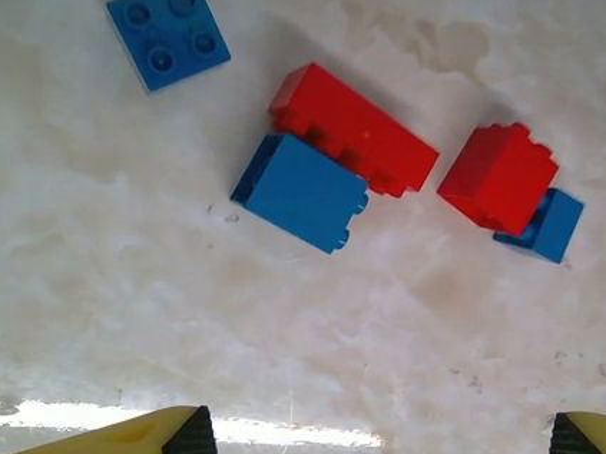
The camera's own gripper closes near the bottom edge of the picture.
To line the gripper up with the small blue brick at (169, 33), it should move 74 mm left and 48 mm up.
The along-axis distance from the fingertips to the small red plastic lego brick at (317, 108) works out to 137 mm.
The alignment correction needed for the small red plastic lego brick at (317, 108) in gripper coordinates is 24 mm left and 22 mm up.
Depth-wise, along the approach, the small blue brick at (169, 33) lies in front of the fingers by 134 mm.
